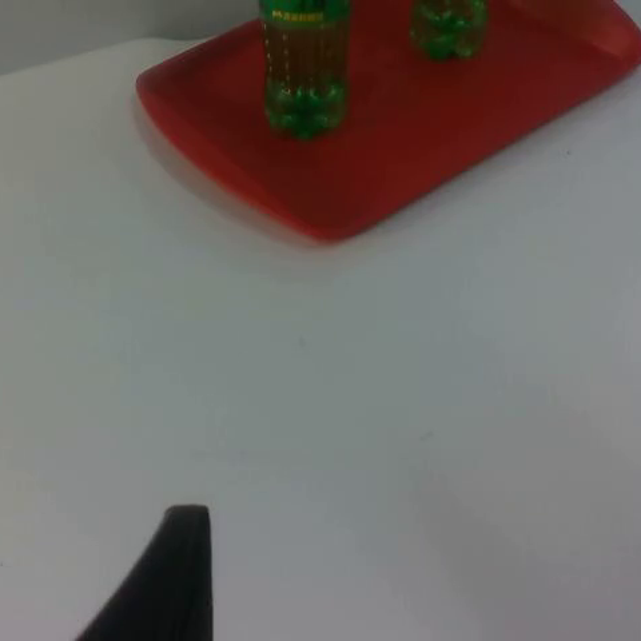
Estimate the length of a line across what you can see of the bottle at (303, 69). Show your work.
Real size ≈ 5.9 cm
Endpoints: (266, 69), (346, 69)
Apparent size = 346 − 266 = 80 px
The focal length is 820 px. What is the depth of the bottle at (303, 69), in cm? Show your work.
Depth = focal length × real size / apparent size = 820 × 5.9 / 80 = 60.5 cm
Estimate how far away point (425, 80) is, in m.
0.672
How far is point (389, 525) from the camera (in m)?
0.423
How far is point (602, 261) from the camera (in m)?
0.532
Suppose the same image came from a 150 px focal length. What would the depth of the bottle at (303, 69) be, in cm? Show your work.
Depth = focal length × real size / apparent size = 150 × 5.9 / 80 = 11.1 cm
